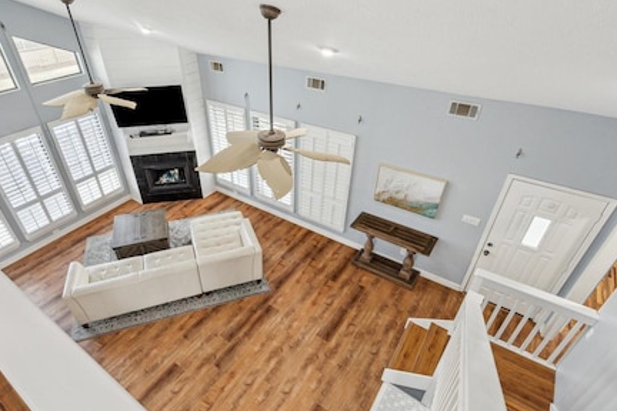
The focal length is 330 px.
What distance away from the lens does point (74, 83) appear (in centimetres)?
515

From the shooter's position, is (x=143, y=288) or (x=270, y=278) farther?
(x=270, y=278)

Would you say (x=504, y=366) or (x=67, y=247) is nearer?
(x=504, y=366)

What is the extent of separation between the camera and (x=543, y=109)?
152 inches

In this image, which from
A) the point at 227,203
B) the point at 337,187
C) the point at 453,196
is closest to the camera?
the point at 453,196

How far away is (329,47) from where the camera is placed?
2.84 metres

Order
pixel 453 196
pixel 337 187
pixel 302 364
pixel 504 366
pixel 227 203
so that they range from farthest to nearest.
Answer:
pixel 227 203 > pixel 337 187 > pixel 453 196 > pixel 302 364 > pixel 504 366

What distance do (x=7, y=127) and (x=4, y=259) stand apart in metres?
2.13

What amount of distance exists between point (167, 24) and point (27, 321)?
11.8ft

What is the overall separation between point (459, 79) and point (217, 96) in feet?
13.8

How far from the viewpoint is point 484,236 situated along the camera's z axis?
4684mm

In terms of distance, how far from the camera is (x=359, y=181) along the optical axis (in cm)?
534

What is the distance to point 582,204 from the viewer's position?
404 cm

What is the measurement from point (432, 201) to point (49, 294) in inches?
227

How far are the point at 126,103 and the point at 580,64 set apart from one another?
3.61 m

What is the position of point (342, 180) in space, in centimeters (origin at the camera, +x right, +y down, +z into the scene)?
(48, -40, 543)

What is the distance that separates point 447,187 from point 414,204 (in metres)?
0.51

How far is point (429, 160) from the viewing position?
4667 millimetres

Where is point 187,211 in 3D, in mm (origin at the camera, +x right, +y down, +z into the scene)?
(-2492, 136, 6388)

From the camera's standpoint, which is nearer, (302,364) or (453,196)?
(302,364)

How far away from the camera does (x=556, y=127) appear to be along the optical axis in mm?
3874

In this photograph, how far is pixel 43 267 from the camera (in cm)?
486

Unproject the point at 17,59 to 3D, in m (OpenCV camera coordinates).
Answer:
(-4.36, -2.19, 4.40)
